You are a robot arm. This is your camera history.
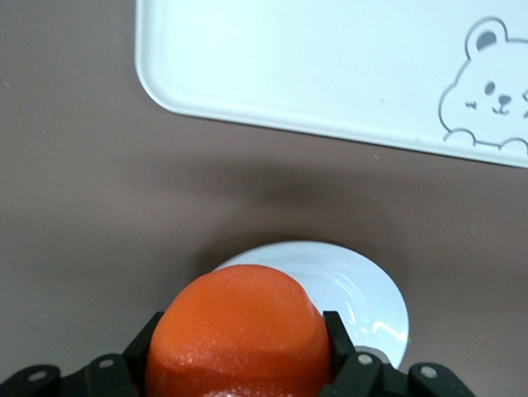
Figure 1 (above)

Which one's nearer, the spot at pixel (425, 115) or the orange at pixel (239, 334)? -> The orange at pixel (239, 334), it seems.
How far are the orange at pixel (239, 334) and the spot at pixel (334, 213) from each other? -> Around 0.208 m, point to point.
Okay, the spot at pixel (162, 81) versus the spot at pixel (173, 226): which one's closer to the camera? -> Closer: the spot at pixel (162, 81)
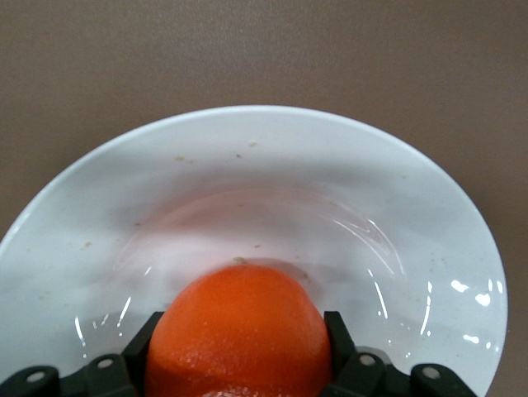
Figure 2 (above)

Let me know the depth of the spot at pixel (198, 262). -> 0.149 m.
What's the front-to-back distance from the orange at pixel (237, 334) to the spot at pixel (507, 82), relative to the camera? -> The spot at pixel (507, 82) sits 0.035 m further back.
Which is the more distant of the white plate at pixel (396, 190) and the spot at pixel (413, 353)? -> That's the spot at pixel (413, 353).
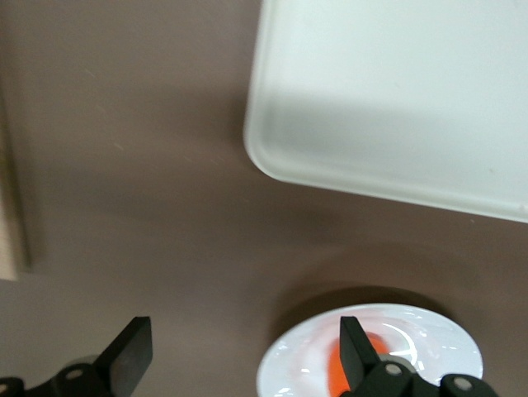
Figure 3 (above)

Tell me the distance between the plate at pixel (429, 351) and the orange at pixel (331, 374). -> Somewhere around 0.102 m.
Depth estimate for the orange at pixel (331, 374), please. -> About 0.328 m from the camera.
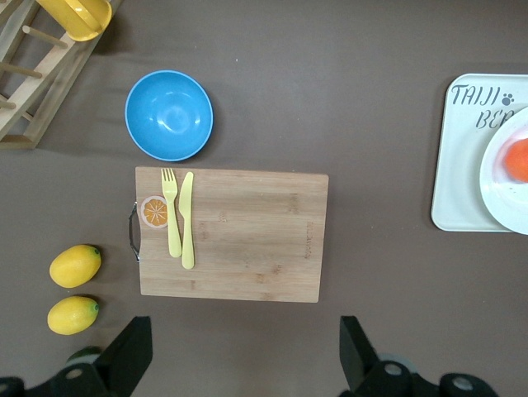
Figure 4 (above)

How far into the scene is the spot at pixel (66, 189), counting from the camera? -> Around 0.562 m.
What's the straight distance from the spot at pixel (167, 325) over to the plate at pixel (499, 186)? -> About 0.656 m apart.
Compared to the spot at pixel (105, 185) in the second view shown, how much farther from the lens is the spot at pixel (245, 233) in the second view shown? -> Just about 0.032 m.
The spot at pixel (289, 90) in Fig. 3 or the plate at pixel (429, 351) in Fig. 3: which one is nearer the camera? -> The spot at pixel (289, 90) in Fig. 3 is closer to the camera.
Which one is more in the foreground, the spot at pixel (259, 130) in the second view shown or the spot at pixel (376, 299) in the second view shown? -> the spot at pixel (259, 130) in the second view shown
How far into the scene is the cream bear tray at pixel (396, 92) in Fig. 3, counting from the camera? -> 0.228 m from the camera.
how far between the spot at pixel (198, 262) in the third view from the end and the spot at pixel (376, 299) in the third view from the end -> I'd say 0.089 m.
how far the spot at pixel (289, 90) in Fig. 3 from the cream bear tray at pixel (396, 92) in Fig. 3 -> They're about 0.077 m apart.
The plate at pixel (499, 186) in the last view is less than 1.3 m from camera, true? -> Yes
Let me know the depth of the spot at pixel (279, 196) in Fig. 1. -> The spot at pixel (279, 196) in Fig. 1 sits about 0.288 m away.
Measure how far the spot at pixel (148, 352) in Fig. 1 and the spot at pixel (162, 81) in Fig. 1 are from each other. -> That's roughly 0.197 m.
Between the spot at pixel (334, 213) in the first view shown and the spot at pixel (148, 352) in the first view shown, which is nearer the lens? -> The spot at pixel (148, 352) in the first view shown, it seems.
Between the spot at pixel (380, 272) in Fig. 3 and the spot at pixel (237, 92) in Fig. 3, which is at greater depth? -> The spot at pixel (380, 272) in Fig. 3 sits farther back.
